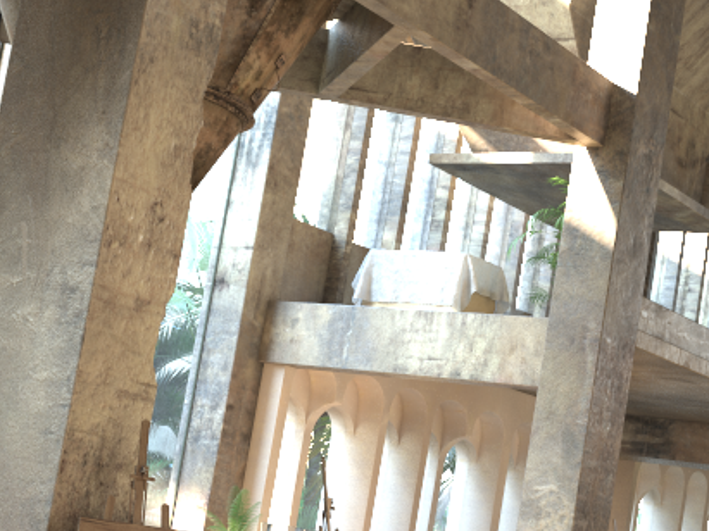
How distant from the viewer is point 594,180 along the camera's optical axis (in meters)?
14.8

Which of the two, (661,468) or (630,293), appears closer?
(630,293)

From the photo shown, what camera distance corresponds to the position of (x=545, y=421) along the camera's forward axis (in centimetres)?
1448

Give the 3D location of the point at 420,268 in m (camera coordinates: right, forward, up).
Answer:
(0.75, 17.12, -0.04)

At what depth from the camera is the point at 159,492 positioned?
5670cm

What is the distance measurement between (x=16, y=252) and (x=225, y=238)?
8.62 meters

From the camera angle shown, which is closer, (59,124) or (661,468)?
(59,124)

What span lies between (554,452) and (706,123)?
7.54 meters

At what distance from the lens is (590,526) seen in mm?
14317

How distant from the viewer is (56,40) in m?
9.20

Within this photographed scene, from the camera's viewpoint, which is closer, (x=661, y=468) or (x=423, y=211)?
(x=661, y=468)

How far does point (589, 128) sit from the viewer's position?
14564mm

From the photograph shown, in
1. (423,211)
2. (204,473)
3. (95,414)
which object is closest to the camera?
(95,414)

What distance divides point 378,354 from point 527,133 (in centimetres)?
308

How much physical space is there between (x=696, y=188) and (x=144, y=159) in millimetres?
19085

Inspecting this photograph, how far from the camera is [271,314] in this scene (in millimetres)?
17435

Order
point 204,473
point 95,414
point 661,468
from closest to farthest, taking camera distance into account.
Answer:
point 95,414 → point 204,473 → point 661,468

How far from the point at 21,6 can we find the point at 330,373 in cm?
914

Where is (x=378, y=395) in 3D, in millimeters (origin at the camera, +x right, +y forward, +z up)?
(306, 18803, -1623)

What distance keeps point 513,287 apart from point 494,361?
6071 mm

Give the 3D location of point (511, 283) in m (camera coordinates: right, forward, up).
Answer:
(2.24, 21.48, -0.26)

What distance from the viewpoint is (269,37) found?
12.4 metres

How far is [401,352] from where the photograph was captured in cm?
1620
